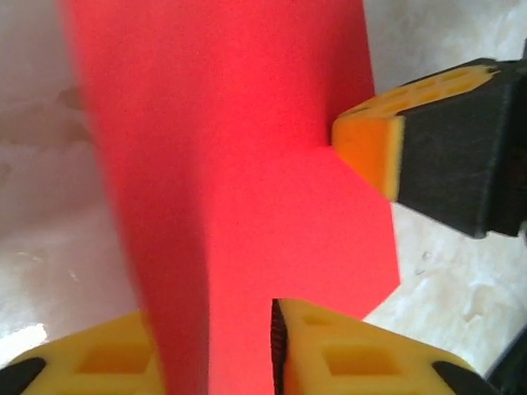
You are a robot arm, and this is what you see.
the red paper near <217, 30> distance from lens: 14.7 cm
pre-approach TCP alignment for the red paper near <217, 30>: left: 0.8 cm / up: 5.0 cm
